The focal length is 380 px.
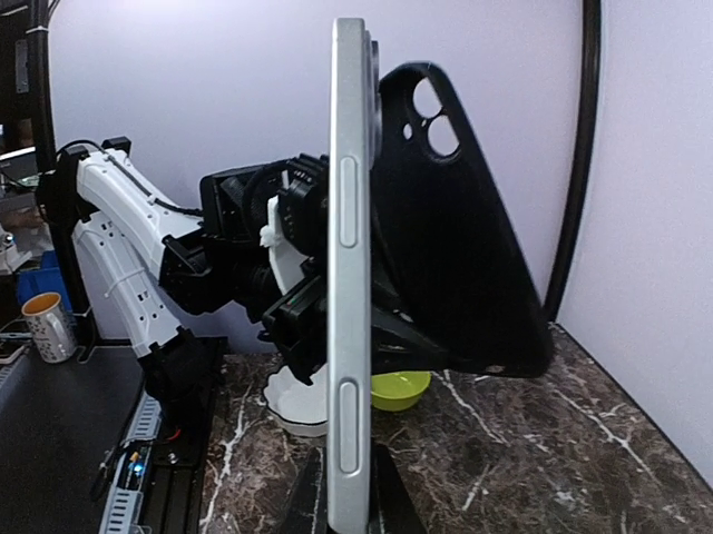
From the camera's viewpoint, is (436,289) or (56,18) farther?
(56,18)

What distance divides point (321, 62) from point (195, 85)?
0.21m

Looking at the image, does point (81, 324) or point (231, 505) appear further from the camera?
point (81, 324)

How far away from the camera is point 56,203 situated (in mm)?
400

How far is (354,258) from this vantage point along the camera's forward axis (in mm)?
74

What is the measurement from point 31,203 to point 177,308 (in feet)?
1.33

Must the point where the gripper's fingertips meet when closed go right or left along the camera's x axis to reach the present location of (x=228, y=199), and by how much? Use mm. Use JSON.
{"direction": "left", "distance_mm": 88}

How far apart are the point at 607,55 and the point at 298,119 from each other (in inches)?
24.39

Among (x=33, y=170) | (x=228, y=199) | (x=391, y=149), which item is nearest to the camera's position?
(x=391, y=149)

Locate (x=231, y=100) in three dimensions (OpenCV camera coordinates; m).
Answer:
(-0.184, -0.268, 0.554)

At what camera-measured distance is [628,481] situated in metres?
0.38

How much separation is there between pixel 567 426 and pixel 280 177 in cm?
56.9

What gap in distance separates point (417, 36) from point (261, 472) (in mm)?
703

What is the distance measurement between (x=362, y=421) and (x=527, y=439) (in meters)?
0.54

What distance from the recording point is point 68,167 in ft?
1.16

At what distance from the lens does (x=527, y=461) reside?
1.466 feet

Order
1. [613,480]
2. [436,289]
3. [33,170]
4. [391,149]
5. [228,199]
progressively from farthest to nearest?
[33,170] → [613,480] → [228,199] → [436,289] → [391,149]

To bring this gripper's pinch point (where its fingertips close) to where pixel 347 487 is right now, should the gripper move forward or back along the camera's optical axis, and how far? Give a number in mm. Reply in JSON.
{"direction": "back", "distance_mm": 28}

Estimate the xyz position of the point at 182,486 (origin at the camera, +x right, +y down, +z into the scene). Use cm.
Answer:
(-21.2, 28.4, 40.6)

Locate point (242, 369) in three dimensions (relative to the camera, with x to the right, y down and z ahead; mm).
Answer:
(-181, 179, 634)

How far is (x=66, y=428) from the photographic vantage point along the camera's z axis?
17.86 inches

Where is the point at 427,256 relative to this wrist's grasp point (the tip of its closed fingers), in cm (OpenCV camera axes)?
(3.7, -5.7, 8.0)

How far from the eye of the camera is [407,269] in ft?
0.61

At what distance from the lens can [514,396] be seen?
1.867 feet

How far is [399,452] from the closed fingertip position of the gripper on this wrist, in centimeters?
44.1

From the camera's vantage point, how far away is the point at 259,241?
0.27 m

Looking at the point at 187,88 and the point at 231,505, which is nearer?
the point at 231,505
